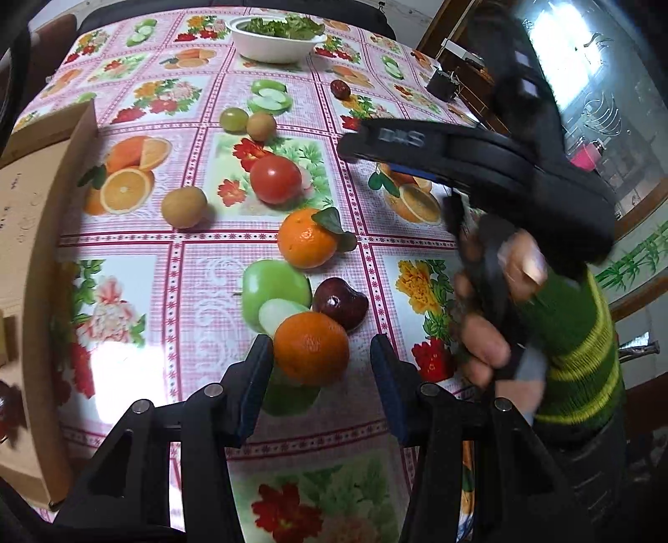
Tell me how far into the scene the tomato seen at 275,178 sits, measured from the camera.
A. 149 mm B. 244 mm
A
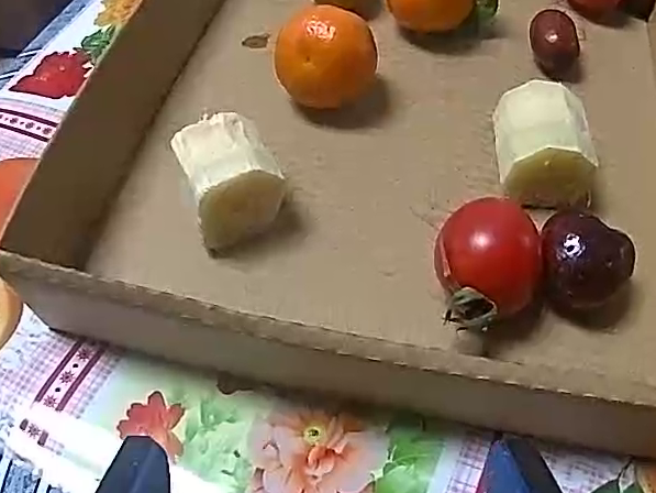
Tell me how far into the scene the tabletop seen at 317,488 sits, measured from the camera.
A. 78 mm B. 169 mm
B
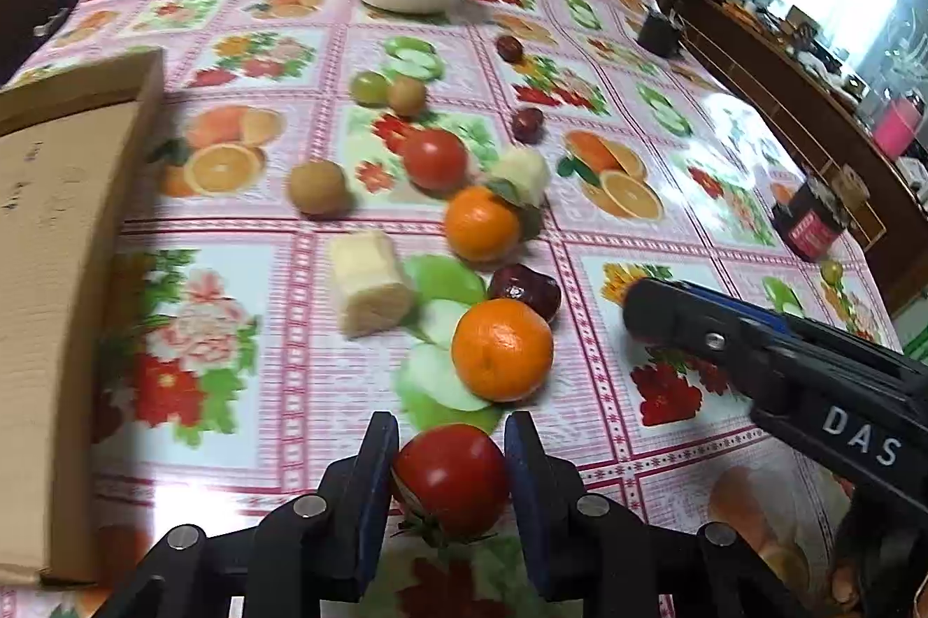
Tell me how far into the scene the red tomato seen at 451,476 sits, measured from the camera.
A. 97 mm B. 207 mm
A
